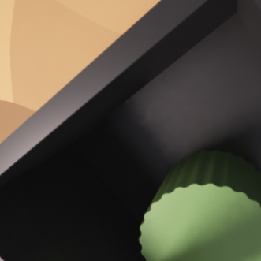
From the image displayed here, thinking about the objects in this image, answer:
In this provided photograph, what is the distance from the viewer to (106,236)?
11.7cm

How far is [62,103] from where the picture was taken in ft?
0.217

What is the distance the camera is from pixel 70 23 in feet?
0.402

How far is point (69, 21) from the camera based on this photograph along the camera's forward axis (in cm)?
12.3

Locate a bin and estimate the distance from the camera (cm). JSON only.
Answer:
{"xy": [196, 107], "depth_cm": 11.0}

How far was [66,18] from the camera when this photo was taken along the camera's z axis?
0.123m

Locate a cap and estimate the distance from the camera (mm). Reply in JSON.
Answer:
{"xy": [214, 225], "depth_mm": 89}
